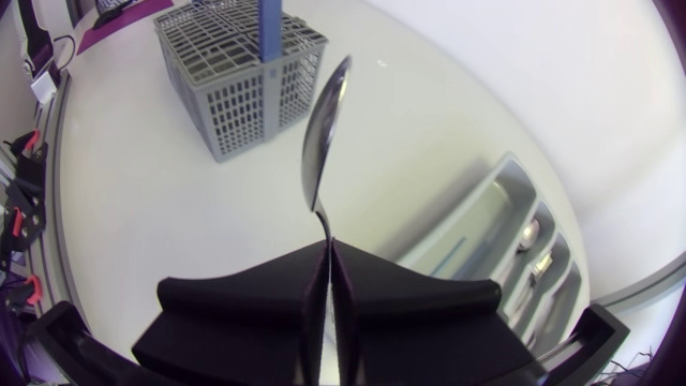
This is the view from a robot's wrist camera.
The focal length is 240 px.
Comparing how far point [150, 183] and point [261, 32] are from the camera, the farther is point [150, 183].
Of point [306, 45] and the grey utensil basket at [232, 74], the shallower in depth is the grey utensil basket at [232, 74].
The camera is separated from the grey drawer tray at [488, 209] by 0.311m.
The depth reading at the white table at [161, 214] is 0.219m.
